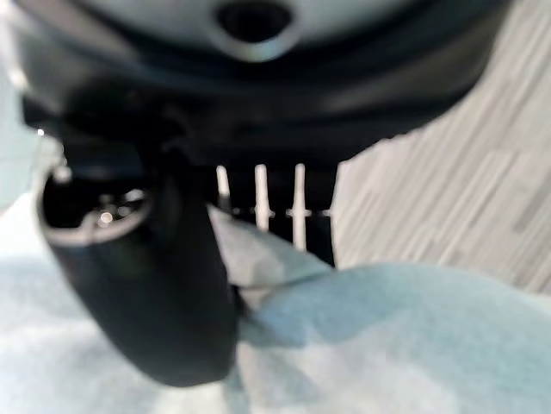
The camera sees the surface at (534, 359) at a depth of 9.2 centimetres.
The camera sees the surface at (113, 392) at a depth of 10.9 centimetres.
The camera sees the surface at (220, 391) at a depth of 10.5 centimetres.
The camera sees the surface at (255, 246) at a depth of 11.9 centimetres.
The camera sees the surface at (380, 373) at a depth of 9.6 centimetres.
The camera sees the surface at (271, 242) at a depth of 11.9 centimetres.
